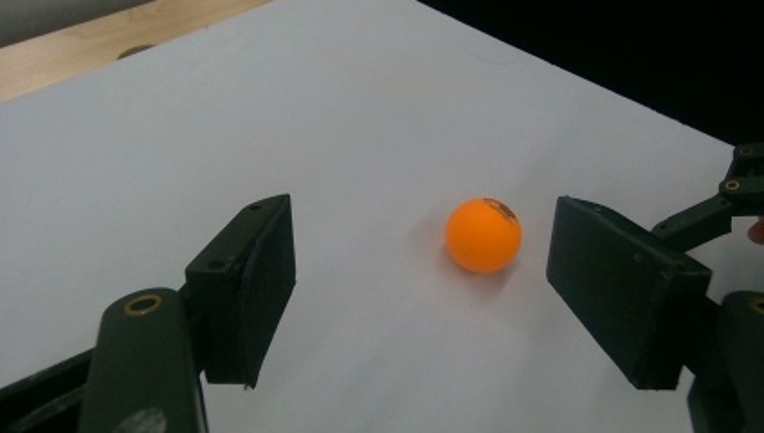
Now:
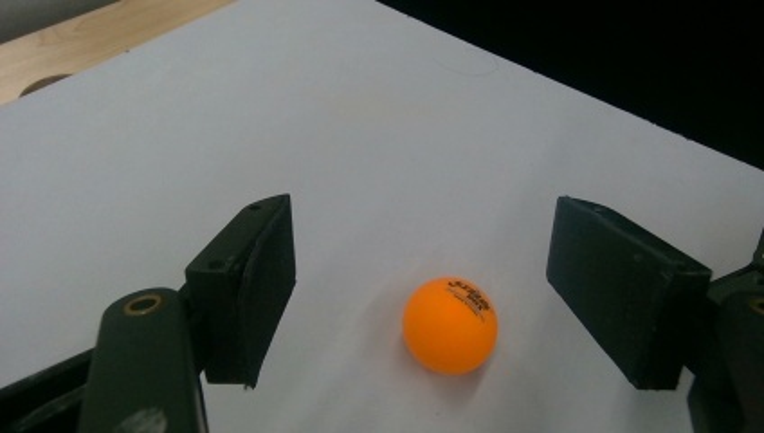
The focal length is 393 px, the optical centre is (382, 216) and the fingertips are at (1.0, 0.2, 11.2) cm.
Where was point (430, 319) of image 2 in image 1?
[470, 223]
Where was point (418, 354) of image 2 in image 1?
[458, 254]
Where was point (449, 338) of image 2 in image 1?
[485, 236]
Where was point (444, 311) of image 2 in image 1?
[480, 218]
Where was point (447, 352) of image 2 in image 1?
[483, 248]
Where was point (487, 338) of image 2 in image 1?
[514, 239]
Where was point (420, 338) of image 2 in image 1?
[460, 241]
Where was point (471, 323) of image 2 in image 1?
[502, 226]
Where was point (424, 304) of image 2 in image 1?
[463, 216]
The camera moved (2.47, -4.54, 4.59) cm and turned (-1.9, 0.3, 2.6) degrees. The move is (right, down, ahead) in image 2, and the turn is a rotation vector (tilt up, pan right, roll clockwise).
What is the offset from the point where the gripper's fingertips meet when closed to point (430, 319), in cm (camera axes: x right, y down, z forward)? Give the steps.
Match in image 1: (470, 223)
Lens distortion: small
With the camera's turn undone = (470, 223) rotated by (1.9, -0.3, -2.6) degrees = (468, 206)
Shift in y = 206 - 319 = -113 px
Pixels from centre = 206 - 216 = -10 px
Depth = (focal length · move down - pixels from centre · move ahead) / shift = (393 · (-4.54) - (-10) · 4.59) / (-113) = (-1784.22 - (-45.9)) / (-113) = -1738.32 / (-113) = 15.4 cm
Right of the camera = (x - centre x) · depth / focal length = (430 - 382) · 15.4 / 393 = 1.9 cm
Down from the camera = (y - centre y) · depth / focal length = (319 - 216) · 15.4 / 393 = 4.0 cm
Offset = (right, down, depth) - fingertips = (1.9, 4.0, 15.4) - (1.0, 0.2, 11.2) = (0.9, 3.8, 4.2) cm
Between the fingers? no
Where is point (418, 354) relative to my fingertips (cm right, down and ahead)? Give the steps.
Match in image 1: (458, 254)
Lens distortion: small
With the camera's turn undone = (458, 254) rotated by (1.9, -0.3, -2.6) degrees = (457, 237)
Shift in y = 237 - 354 = -117 px
Pixels from centre = 237 - 216 = 21 px
Depth = (focal length · move down - pixels from centre · move ahead) / shift = (393 · (-4.54) - 21 · 4.59) / (-117) = (-1784.22 - 96.39) / (-117) = -1880.61 / (-117) = 16.1 cm
Right of the camera = (x - centre x) · depth / focal length = (418 - 382) · 16.1 / 393 = 1.5 cm
Down from the camera = (y - centre y) · depth / focal length = (354 - 216) · 16.1 / 393 = 5.7 cm
Offset = (right, down, depth) - fingertips = (1.5, 5.7, 16.1) - (1.0, 0.2, 11.2) = (0.5, 5.5, 4.9) cm
Between the fingers? no
